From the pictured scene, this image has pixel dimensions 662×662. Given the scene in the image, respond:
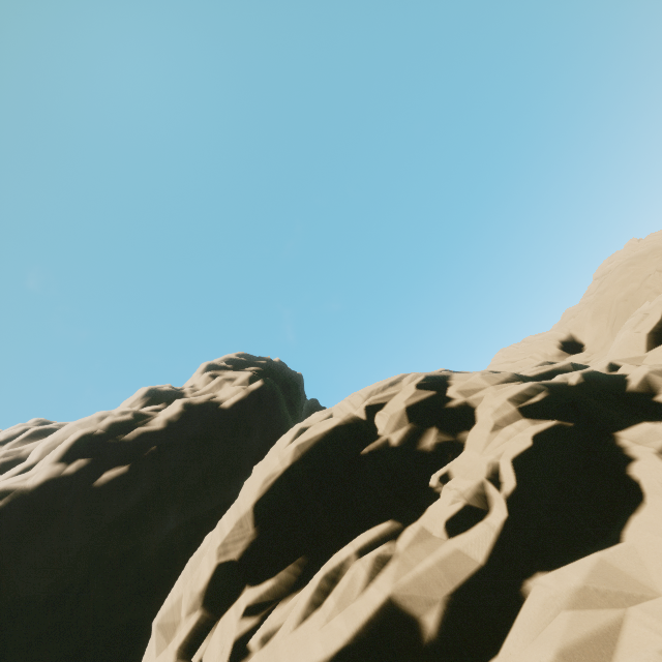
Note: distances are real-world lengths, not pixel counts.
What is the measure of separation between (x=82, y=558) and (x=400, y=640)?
23054 mm

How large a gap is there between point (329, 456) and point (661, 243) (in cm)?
2853

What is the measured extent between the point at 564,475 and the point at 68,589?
2688 centimetres

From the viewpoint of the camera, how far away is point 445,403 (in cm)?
1402

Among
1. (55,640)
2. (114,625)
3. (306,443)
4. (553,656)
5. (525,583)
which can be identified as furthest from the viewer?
(114,625)

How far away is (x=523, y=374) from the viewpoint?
1514 centimetres

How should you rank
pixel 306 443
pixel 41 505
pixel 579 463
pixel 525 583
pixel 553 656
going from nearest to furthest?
pixel 553 656, pixel 525 583, pixel 579 463, pixel 306 443, pixel 41 505

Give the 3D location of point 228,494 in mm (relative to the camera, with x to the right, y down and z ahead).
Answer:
(-8172, 13017, 26281)

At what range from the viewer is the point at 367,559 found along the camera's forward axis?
9109mm

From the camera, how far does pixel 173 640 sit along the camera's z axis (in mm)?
10047

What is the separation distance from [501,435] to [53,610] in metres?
25.6

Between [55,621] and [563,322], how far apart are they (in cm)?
4290

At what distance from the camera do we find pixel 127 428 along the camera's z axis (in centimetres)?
2816

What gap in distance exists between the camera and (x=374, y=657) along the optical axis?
7.16 metres

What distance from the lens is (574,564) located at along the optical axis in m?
8.02

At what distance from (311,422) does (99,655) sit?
58.2ft

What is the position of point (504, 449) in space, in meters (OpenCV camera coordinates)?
(5.62, 3.84, 10.74)

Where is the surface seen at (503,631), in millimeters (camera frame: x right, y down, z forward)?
(3910, 6823, 7516)

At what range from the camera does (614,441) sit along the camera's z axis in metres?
10.4

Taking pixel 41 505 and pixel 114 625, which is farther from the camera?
pixel 41 505

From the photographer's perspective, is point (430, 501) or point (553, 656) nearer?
point (553, 656)

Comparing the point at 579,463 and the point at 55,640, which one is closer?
the point at 579,463

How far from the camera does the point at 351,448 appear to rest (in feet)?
43.5
